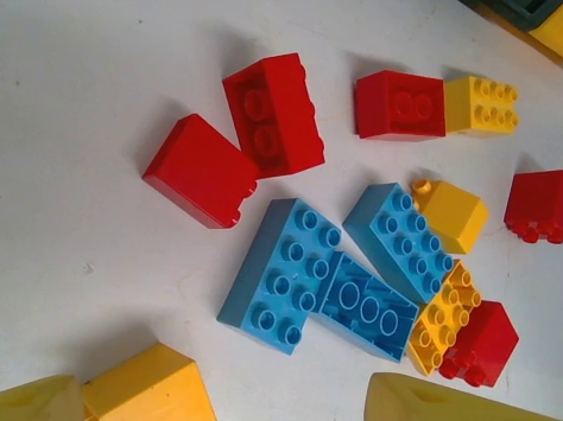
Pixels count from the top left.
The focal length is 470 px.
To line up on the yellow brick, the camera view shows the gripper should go down.
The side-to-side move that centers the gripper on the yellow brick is 0.9 inches to the left.
